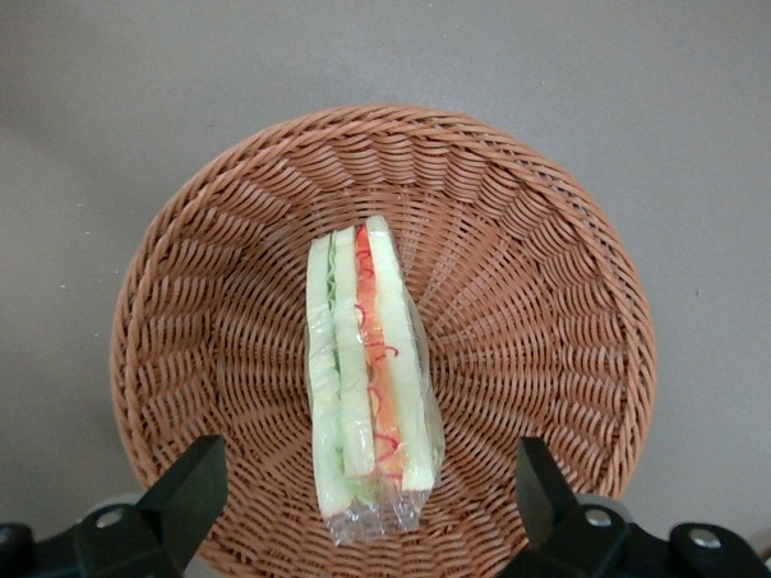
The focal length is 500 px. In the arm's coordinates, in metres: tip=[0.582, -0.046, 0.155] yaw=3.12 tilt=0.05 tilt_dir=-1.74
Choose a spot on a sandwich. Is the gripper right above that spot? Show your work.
Sandwich: at (364, 379)
Where the gripper would land: (381, 399)
Offset right in the image ≈ -0.007 m
Offset up in the image ≈ 0.007 m
Image right, in the arm's axes = (cos(yaw), sin(yaw)) = (cos(3.12), sin(3.12)) = (-1.000, 0.022)
Image up, in the arm's axes = (-sin(yaw), cos(yaw)) = (-0.022, -1.000)
Move = offset right · image right + offset up · image up = -0.007 · (-1.000, 0.022) + 0.007 · (-0.022, -1.000) = (0.007, -0.007) m
Goal = tip + move = (0.582, -0.046) + (0.007, -0.007) = (0.589, -0.053) m
Length of the move = √(0.007² + (-0.007)²) = 0.010 m
Lined up (within 0.02 m)? 0.010 < 0.02, so yes
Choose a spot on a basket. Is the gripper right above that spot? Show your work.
Basket: at (536, 356)
Where the gripper would land: (381, 399)
Offset right in the image ≈ 0.091 m
Offset up in the image ≈ -0.009 m, after correcting for the viewing angle (in raw pixels, the point is above the landing spot)
Image right, in the arm's axes = (cos(yaw), sin(yaw)) = (cos(3.12), sin(3.12)) = (-1.000, 0.022)
Image up, in the arm's axes = (-sin(yaw), cos(yaw)) = (-0.022, -1.000)
Move = offset right · image right + offset up · image up = 0.091 · (-1.000, 0.022) + (-0.009) · (-0.022, -1.000) = (-0.091, 0.011) m
Goal = tip + move = (0.582, -0.046) + (-0.091, 0.011) = (0.491, -0.035) m
Length of the move = √((-0.091)² + 0.011²) = 0.092 m
Lined up (within 0.02 m)? 0.092 ≥ 0.02, so no
